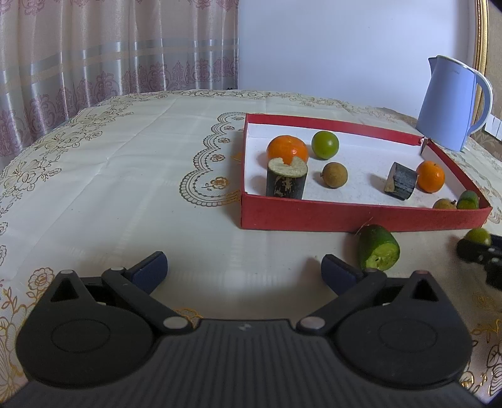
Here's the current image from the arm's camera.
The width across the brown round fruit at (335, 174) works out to 2.6 cm.
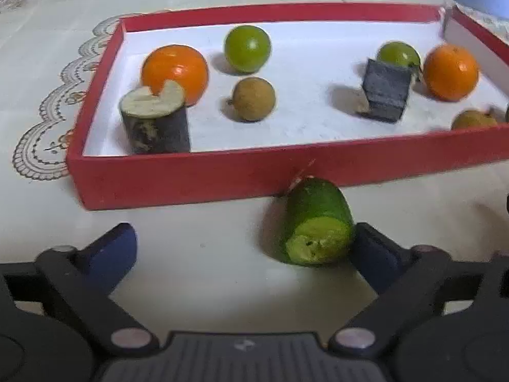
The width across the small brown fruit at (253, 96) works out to 2.5 cm.
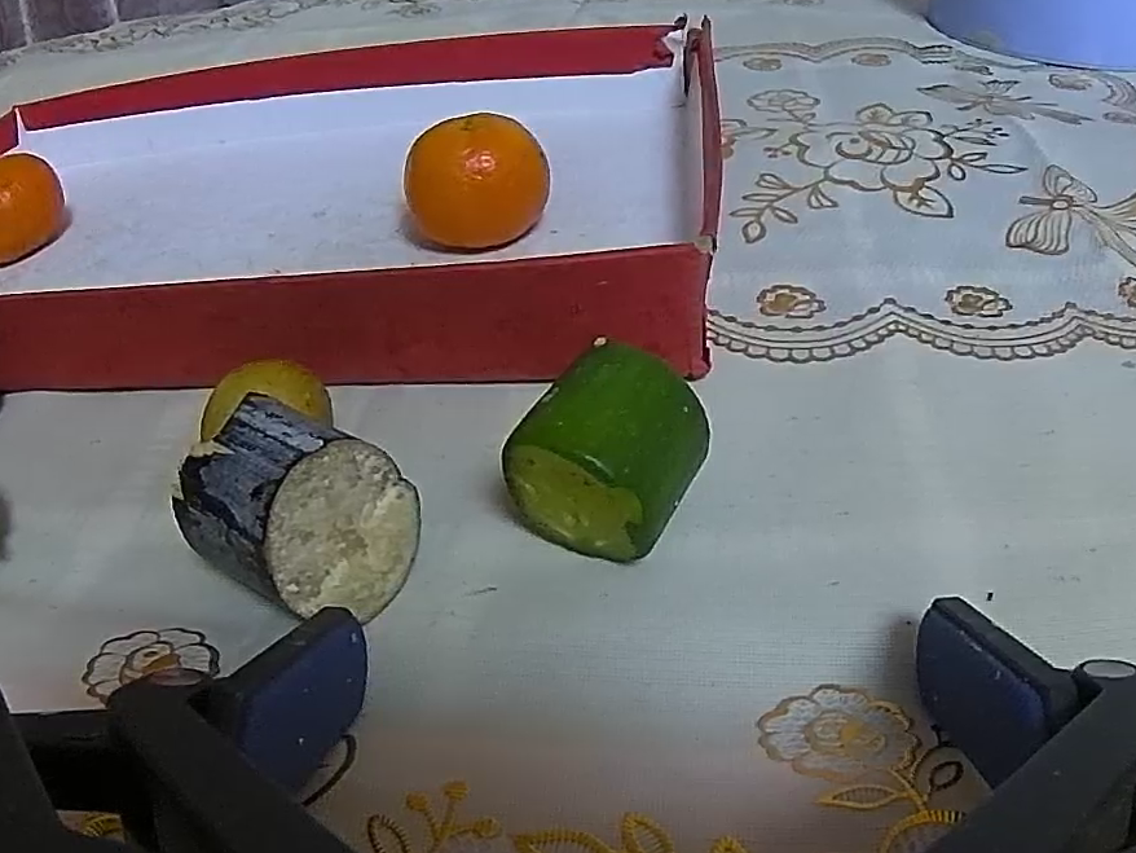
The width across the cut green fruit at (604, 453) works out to 3.0 cm.
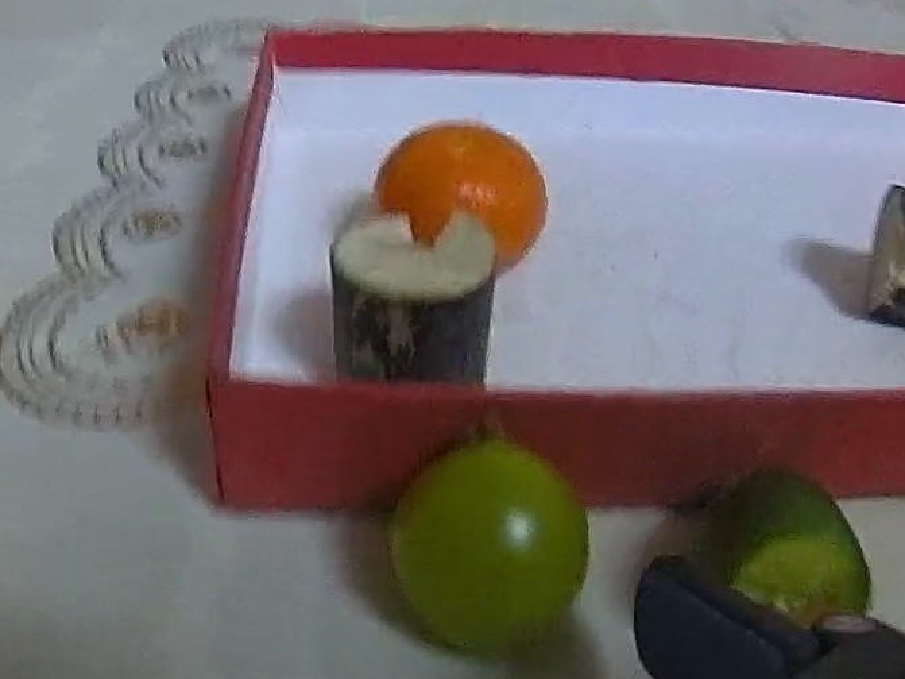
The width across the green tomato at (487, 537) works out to 3.1 cm.
